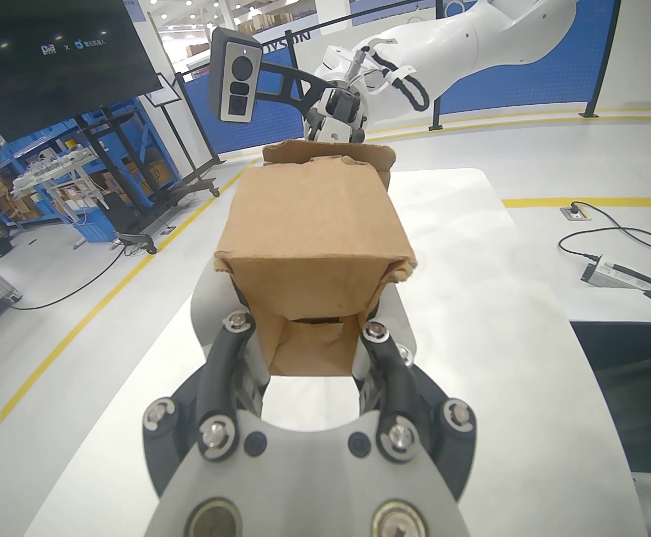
How far away from the viewer does the spot at x=163, y=196 sit? Give it in m.

~2.47 m.

Find out if the spot at x=391, y=383 is farther than 0.048 m from the camera
Write 1 for yes and 0 for no.

1

the spot at x=173, y=69 further from lens than the spot at x=375, y=49
Write 1 for yes and 0 for no.

1

Which of these two is further from the camera: the spot at x=204, y=171, the spot at x=189, y=250?

The spot at x=204, y=171.

Between the spot at x=189, y=250 and the spot at x=375, y=49, how far is it? Give it in m.

~1.89 m.

Depth estimate for the spot at x=428, y=271, please. Give it in m.

~0.40 m.

Measure how far the spot at x=428, y=271 and the spot at x=163, y=196 are from each other. Give it in m.

~2.81 m.

